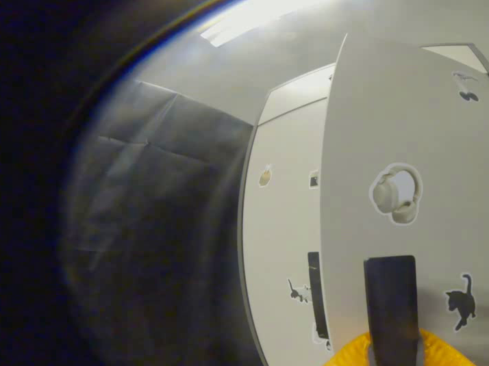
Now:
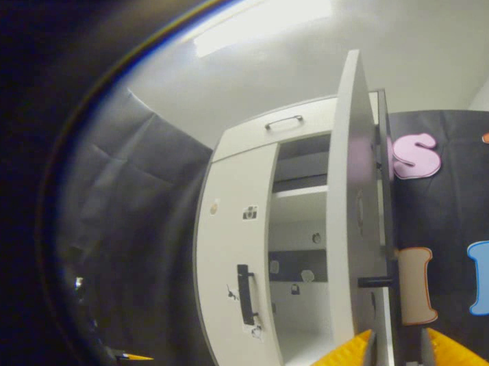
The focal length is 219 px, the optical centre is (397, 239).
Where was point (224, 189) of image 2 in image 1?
[282, 149]
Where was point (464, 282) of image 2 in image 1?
out of view
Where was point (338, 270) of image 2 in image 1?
moved
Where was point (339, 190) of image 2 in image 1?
moved
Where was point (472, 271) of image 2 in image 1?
out of view
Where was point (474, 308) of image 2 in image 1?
out of view
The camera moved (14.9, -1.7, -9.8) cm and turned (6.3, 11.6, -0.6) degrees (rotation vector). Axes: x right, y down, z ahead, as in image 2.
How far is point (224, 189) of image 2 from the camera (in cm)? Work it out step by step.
In image 1: (282, 149)
Lens distortion: too large to triangulate
Estimated depth ≈ 40.0 cm
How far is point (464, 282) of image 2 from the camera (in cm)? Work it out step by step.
In image 1: out of view, so can't triangulate
Estimated depth ≈ 65.7 cm
